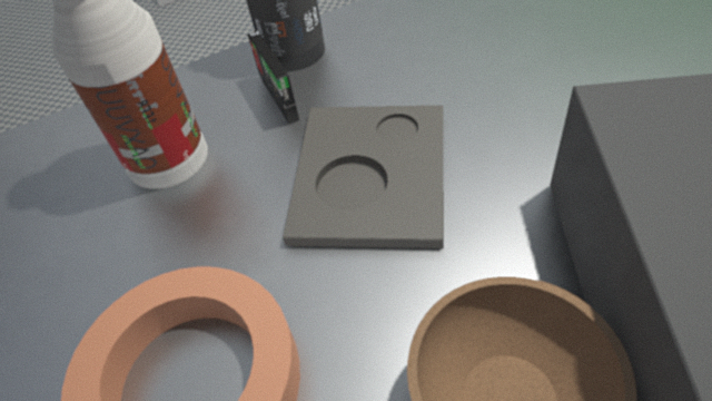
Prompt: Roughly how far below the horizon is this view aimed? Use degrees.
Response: 50 degrees

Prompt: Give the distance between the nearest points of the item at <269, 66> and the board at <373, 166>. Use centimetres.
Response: 0.9 cm

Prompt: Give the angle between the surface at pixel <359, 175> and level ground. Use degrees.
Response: 0 degrees

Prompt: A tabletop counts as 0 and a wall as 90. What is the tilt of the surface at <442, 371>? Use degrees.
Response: 46 degrees

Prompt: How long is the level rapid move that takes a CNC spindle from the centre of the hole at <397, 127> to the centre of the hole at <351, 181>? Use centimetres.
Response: 5.6 cm

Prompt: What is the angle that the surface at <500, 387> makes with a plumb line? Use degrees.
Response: 90 degrees

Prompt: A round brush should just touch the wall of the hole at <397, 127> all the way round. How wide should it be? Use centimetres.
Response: 2.9 cm

